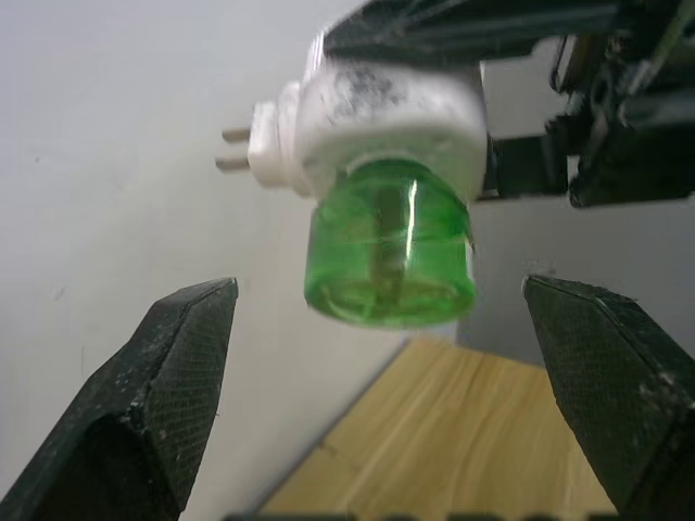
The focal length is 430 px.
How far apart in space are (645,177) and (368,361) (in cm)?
36.2

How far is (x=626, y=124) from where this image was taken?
101mm

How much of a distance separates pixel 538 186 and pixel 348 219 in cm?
7.9

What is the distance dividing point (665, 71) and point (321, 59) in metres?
0.077

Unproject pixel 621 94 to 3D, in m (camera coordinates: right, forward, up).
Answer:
(0.066, 0.102, 0.039)

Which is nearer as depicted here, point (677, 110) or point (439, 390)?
point (677, 110)

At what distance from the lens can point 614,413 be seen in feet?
0.230

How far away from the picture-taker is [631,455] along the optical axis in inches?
2.57

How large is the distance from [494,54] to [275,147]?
5.5 centimetres

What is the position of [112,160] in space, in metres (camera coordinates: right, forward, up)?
(-0.099, 0.185, 0.042)

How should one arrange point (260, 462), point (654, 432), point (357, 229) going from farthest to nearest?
point (260, 462) > point (357, 229) > point (654, 432)

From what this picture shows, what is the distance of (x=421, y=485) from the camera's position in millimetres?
333

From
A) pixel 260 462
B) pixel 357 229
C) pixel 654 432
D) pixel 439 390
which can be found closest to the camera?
pixel 654 432

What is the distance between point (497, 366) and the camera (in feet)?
1.589

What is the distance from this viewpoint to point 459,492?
0.325 m

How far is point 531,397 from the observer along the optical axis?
42.8 cm

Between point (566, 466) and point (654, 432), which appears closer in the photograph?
point (654, 432)

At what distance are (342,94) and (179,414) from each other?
7.0 centimetres

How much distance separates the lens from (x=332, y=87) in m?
0.094

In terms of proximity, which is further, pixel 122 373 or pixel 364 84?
pixel 364 84

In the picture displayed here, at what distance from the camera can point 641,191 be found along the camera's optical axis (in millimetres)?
120

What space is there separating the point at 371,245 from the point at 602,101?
0.074 metres

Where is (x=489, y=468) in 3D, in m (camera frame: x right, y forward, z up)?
(0.117, 0.346, -0.170)
